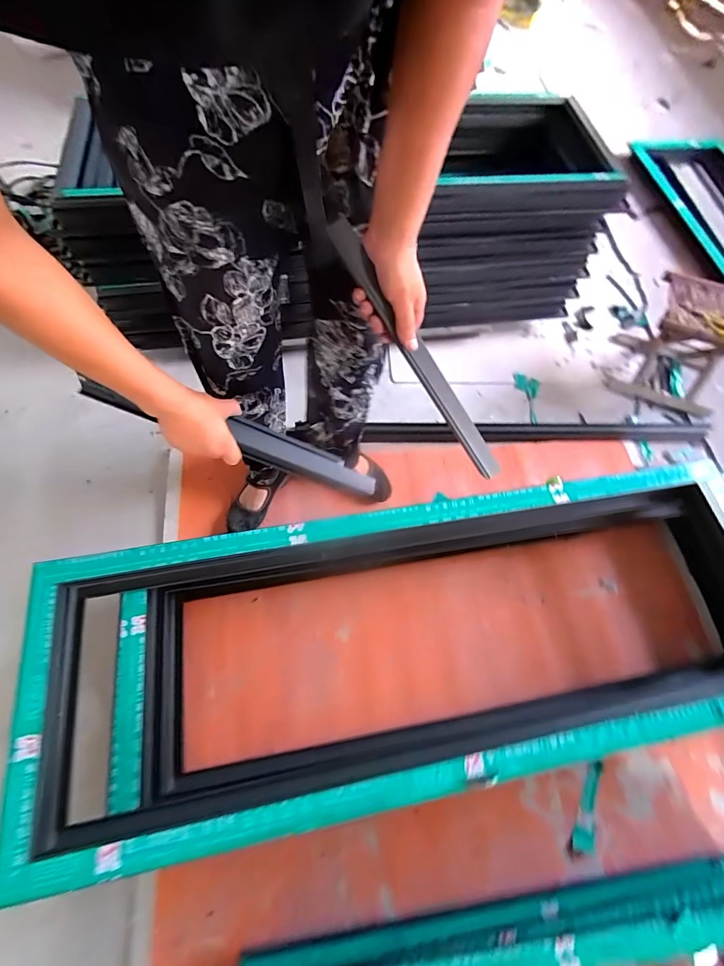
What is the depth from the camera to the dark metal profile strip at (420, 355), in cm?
52.4
